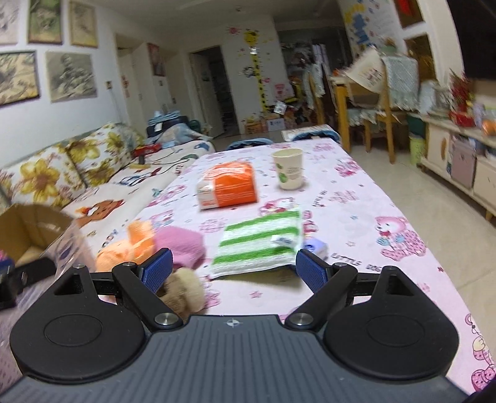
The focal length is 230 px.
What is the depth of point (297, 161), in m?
0.448
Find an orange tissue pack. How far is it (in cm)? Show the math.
Position in the image: (228, 183)
Endpoints: (197, 189), (254, 179)
Span in pixels = √((254 − 197)² + (189 − 179)²) = 58 px
Actual span ≈ 11.4 cm
Depth = focal length × actual span / span in pixels = 230 × 11.4 / 58 = 45.2 cm
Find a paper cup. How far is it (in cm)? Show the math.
Position in the image: (288, 160)
Endpoints: (276, 169), (301, 169)
Span in pixels = 301 − 276 = 25 px
Actual span ≈ 5.3 cm
Depth = focal length × actual span / span in pixels = 230 × 5.3 / 25 = 48.8 cm
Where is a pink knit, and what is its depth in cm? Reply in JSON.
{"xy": [186, 245], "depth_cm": 30.4}
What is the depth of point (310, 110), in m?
3.691
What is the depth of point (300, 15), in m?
3.198
